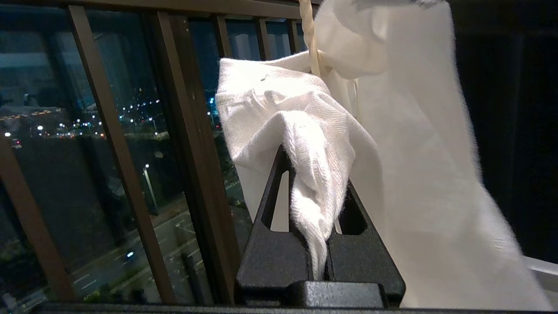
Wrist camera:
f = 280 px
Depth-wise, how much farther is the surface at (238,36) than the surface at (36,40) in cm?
About 26.0 centimetres.
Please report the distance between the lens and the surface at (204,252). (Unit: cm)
About 61.1 centimetres.
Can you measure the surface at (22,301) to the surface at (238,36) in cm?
About 59.6 centimetres.
